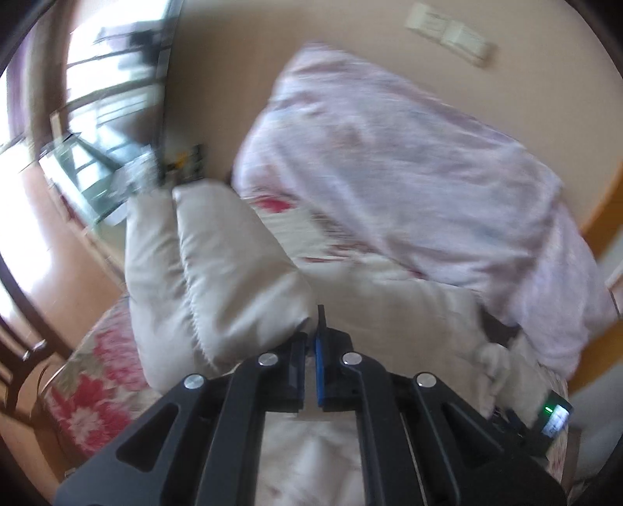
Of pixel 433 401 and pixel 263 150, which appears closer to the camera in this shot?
pixel 433 401

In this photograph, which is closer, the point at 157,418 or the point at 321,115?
the point at 157,418

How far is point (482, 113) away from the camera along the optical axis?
350 millimetres

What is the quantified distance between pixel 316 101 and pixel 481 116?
1.188 ft

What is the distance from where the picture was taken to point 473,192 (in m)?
0.35

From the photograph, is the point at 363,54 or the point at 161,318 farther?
the point at 363,54

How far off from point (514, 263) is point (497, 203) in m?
0.13

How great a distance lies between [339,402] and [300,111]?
0.47 m

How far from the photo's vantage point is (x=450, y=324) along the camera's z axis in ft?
1.09

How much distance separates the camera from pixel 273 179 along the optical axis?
0.42 m

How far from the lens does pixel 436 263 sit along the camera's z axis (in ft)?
1.30

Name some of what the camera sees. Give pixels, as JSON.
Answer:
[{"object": "green light", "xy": [548, 410]}, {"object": "red floral bedsheet", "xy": [94, 373]}, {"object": "window", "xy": [101, 86]}]

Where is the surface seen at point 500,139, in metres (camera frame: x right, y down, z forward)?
(0.389, -0.236, 0.330)

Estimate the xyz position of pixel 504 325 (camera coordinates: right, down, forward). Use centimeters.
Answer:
(42.8, 15.6, 38.1)

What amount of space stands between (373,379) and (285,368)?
2.9 centimetres

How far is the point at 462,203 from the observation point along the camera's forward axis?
363mm

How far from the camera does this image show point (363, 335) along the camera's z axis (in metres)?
0.26

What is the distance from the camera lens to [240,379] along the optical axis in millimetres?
62
